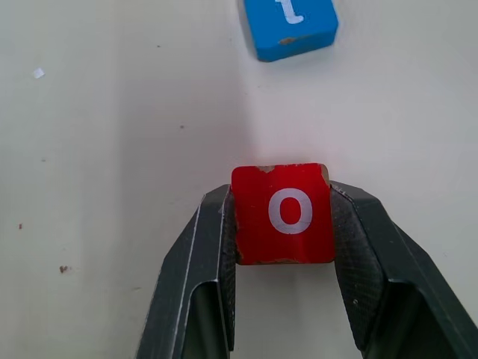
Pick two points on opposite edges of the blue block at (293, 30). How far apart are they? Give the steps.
True size ≈ 3.3 cm
Opposite edges: (251, 30), (336, 30)
Size in the image = 336 − 251 = 85 px
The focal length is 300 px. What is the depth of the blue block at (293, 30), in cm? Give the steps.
Depth = focal length × true size / size in the image = 300 × 3.3 / 85 = 11.6 cm
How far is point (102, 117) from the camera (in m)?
0.127
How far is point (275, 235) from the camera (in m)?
0.094
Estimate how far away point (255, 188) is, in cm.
9.8
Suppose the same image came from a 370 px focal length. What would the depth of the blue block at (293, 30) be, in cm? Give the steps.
Depth = focal length × true size / size in the image = 370 × 3.3 / 85 = 14.4 cm
